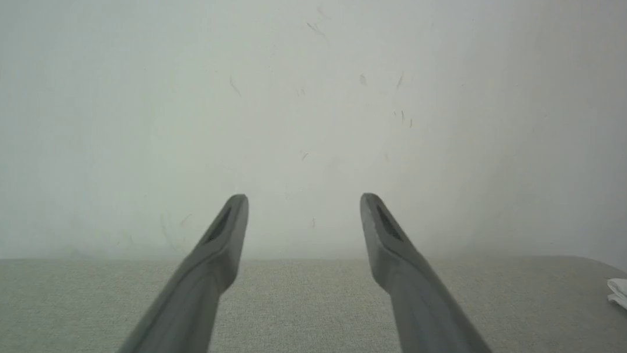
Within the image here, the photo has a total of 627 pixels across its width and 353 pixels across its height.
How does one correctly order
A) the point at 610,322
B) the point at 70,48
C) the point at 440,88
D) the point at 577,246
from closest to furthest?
1. the point at 610,322
2. the point at 70,48
3. the point at 440,88
4. the point at 577,246

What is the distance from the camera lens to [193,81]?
41.6 cm

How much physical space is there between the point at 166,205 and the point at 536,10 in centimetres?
69.4

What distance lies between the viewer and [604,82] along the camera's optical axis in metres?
0.511

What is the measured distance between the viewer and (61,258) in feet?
1.627

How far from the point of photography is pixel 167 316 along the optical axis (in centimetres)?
6.0

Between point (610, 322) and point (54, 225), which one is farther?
point (54, 225)

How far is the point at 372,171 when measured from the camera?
51.3cm

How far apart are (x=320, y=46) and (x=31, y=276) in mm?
474

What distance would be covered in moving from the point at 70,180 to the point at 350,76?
0.473 metres

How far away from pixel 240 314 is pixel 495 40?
0.542m

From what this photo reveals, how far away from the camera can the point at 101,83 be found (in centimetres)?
40.0

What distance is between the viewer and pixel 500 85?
483 millimetres

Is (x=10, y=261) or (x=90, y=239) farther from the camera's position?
(x=90, y=239)

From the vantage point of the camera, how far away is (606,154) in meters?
0.577

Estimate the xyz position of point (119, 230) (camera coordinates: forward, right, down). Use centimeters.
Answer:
(49.1, -33.1, 9.3)

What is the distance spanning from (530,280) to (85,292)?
1.822 feet

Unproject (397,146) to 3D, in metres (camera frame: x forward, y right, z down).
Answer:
(0.500, 0.146, -0.053)

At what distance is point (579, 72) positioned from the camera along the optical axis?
495 mm

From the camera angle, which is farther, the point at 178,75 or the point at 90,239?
the point at 90,239

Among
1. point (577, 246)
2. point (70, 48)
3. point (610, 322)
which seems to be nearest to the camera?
point (610, 322)

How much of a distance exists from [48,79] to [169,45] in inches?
7.05

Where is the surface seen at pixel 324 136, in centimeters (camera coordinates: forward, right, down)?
(47.5, 1.8, -6.6)
